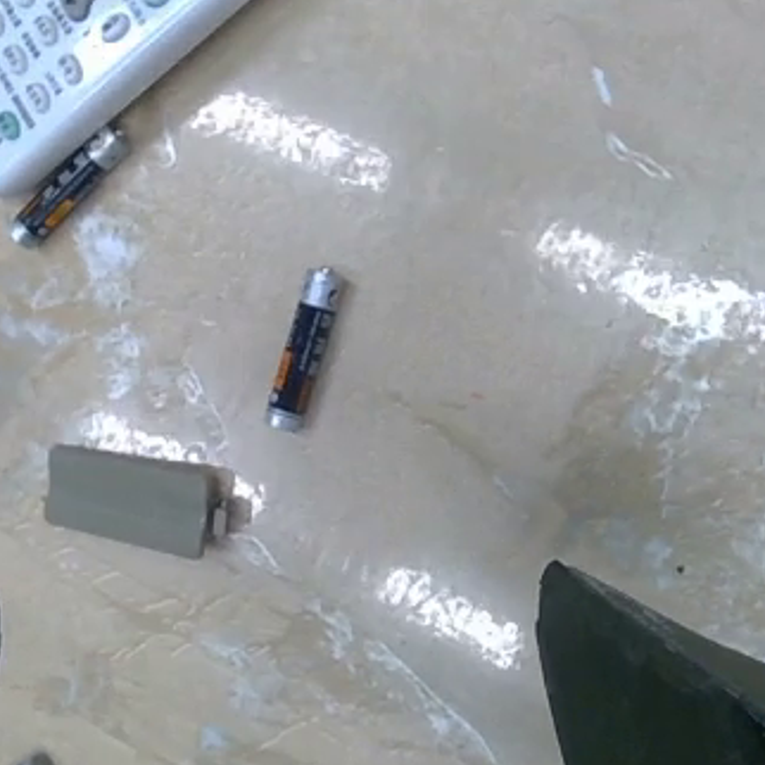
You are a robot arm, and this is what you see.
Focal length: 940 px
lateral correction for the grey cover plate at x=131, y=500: Left.
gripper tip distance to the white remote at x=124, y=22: 16.1 cm.
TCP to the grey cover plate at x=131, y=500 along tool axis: 8.5 cm.
